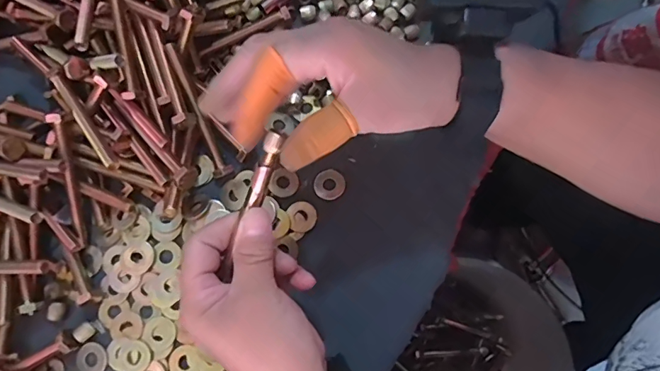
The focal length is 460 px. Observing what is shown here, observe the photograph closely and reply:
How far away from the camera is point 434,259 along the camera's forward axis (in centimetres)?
35.5

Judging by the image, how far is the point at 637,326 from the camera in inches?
12.21

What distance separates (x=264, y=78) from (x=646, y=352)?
28.5cm

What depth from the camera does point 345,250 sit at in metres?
0.356

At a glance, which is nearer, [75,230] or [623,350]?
[623,350]

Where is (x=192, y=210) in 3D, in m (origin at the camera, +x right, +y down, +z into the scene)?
(-0.108, 0.020, 0.358)

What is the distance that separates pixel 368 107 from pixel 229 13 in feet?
0.659

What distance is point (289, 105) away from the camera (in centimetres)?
37.9

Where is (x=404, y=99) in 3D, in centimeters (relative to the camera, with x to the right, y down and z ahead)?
(4.2, -4.9, 25.8)

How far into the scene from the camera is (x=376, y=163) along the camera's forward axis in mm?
354

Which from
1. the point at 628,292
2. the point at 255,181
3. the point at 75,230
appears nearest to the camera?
the point at 255,181

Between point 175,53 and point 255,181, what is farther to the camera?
point 175,53

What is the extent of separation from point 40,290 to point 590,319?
0.530 m

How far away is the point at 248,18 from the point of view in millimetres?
396

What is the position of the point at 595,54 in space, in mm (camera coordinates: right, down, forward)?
(297, -147, 509)

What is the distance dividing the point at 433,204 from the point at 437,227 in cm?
1.8

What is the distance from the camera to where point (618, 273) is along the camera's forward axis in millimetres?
455

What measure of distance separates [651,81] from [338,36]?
208mm

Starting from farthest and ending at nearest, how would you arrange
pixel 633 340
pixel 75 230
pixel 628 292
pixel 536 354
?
pixel 536 354 > pixel 628 292 > pixel 75 230 > pixel 633 340

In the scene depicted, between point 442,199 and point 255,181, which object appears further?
point 442,199

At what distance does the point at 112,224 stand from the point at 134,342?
0.093m

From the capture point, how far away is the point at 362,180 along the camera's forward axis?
358 mm

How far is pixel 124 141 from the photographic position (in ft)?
1.127
